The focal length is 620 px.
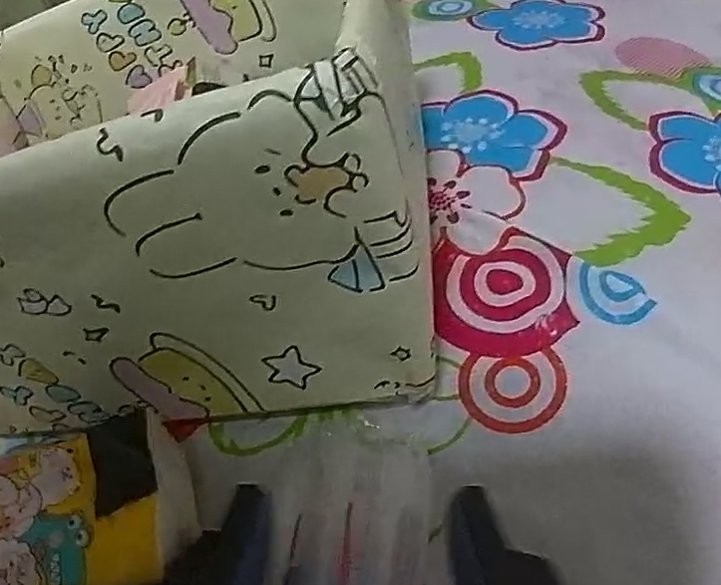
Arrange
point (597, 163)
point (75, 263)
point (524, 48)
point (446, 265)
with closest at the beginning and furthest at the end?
point (75, 263) → point (446, 265) → point (597, 163) → point (524, 48)

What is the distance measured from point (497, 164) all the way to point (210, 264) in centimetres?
14.4

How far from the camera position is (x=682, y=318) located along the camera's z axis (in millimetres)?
163

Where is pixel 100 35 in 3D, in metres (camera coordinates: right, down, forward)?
(-0.108, -0.110, 0.226)

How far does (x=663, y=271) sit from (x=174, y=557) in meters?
0.162

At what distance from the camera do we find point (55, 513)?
13.1 centimetres

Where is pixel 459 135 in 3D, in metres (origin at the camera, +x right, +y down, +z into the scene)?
(0.042, -0.067, 0.254)

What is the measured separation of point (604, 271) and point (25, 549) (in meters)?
0.183

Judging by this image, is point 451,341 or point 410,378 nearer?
point 410,378

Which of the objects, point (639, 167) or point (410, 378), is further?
point (639, 167)

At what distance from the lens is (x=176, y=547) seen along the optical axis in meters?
0.129

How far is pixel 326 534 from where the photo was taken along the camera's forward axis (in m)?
0.140

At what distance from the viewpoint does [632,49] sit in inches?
11.43

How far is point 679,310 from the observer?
0.542ft

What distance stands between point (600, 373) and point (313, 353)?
0.077 m

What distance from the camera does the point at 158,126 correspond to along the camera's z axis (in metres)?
0.101

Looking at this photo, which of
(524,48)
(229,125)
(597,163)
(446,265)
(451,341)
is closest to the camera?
(229,125)

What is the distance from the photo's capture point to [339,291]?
0.132 metres

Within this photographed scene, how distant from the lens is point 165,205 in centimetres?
11.1

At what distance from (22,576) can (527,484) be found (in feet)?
0.413

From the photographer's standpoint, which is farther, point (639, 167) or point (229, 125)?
point (639, 167)

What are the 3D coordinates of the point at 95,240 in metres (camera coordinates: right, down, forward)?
(-0.054, -0.011, 0.117)

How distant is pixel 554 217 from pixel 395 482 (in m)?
0.110
